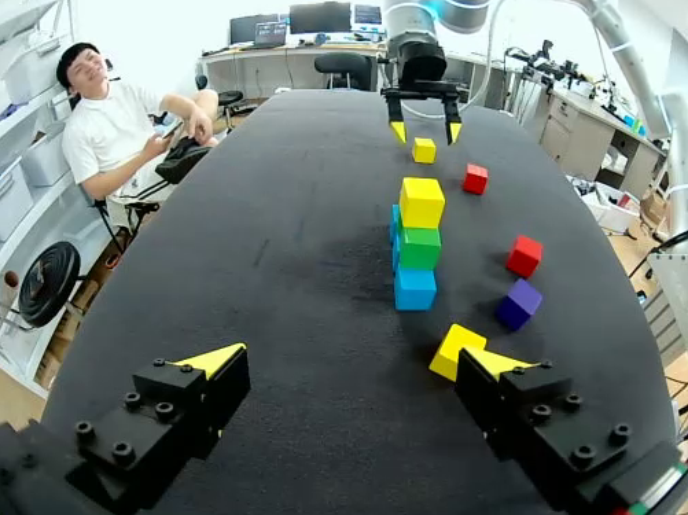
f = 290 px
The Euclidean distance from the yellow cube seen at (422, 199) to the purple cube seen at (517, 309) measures 0.129 m.
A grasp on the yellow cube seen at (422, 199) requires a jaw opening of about 0.035 m.
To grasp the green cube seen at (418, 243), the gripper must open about 0.032 m.
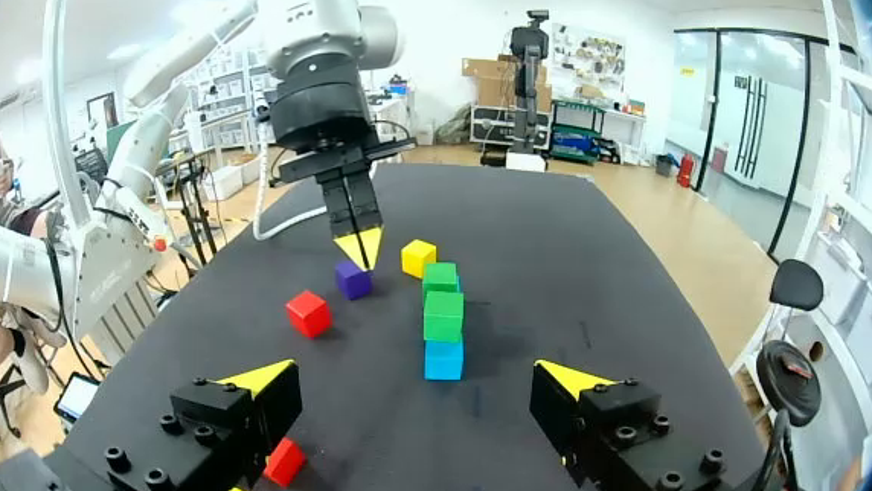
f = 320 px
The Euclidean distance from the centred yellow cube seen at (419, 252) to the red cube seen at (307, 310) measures 0.148 m.
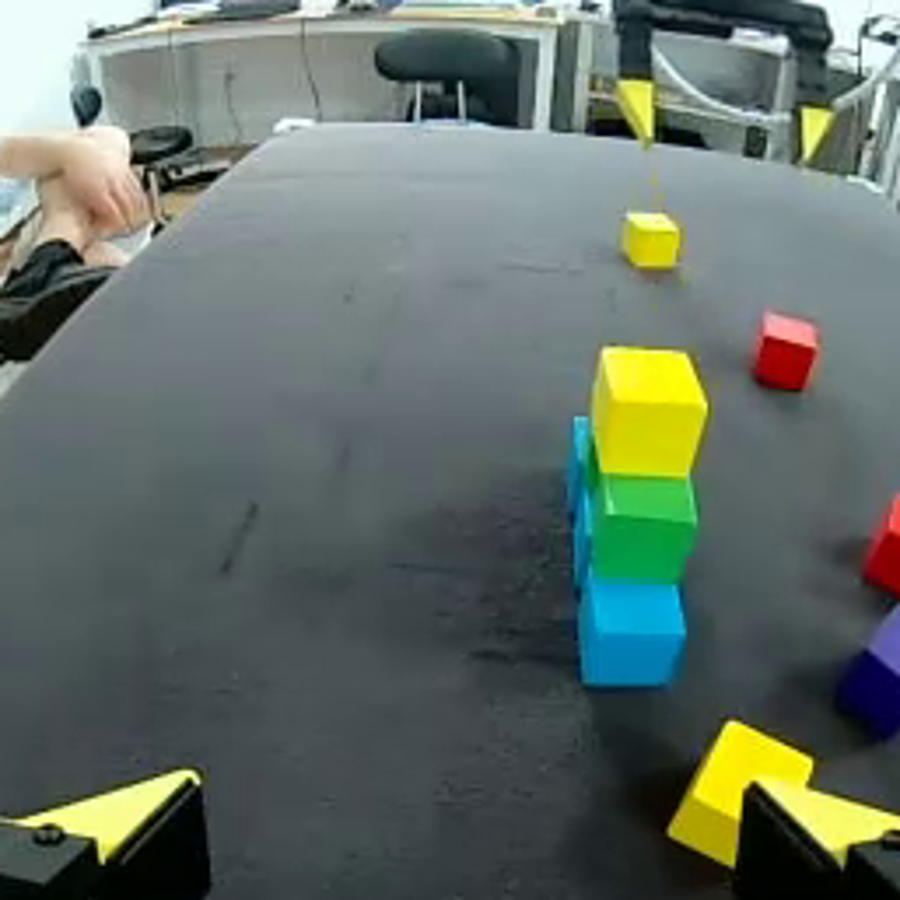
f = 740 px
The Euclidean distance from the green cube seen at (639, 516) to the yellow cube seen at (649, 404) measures 0.035 m.
